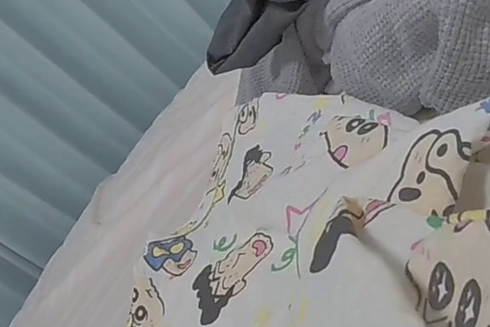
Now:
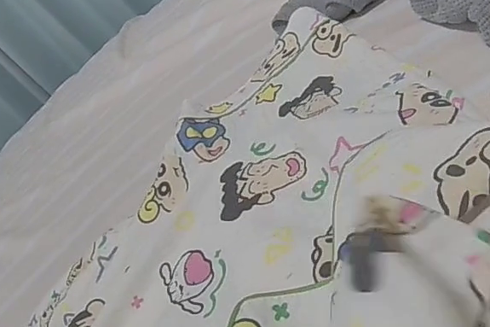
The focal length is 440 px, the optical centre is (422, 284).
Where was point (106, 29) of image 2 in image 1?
[84, 195]
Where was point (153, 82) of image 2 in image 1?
[120, 250]
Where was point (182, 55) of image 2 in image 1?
[143, 215]
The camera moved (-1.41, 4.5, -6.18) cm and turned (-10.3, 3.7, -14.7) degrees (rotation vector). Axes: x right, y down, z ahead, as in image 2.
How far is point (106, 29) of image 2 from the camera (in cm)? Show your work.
Match in image 1: (84, 195)
Lens distortion: too large to triangulate
Depth ≈ 109.6 cm
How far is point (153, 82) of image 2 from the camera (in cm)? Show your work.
Match in image 1: (120, 250)
Lens distortion: too large to triangulate
Depth ≈ 48.4 cm
